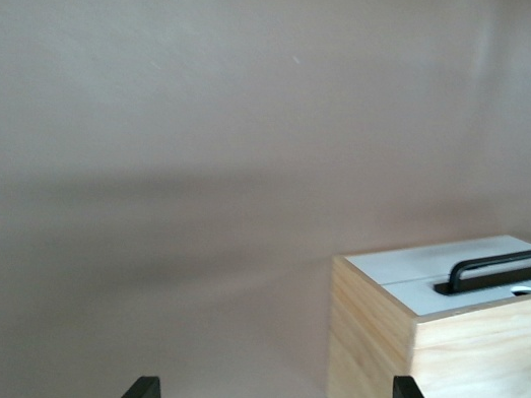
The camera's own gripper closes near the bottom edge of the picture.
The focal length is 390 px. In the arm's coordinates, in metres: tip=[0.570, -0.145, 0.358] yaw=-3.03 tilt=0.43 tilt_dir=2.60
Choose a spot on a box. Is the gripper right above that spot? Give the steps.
Box: at (506, 355)
Going straight down, the gripper lands at: (191, 194)
Offset right in the image ≈ 0.332 m
Offset up in the image ≈ -0.190 m
Image right, in the arm's axes = (cos(yaw), sin(yaw)) = (cos(-3.03), sin(-3.03)) = (-0.994, -0.111)
Image up, in the arm's axes = (-sin(yaw), cos(yaw)) = (0.111, -0.994)
Move = offset right × image right + offset up × image up = 0.332 × (-0.994, -0.111) + (-0.190) × (0.111, -0.994) = (-0.351, 0.152) m
Target = tip + move = (0.570, -0.145) + (-0.351, 0.152) = (0.219, 0.007) m
Length of the move = √((-0.351)² + 0.152²) = 0.382 m
Lined up (within 0.02 m)? 0.382 ≥ 0.02, so no
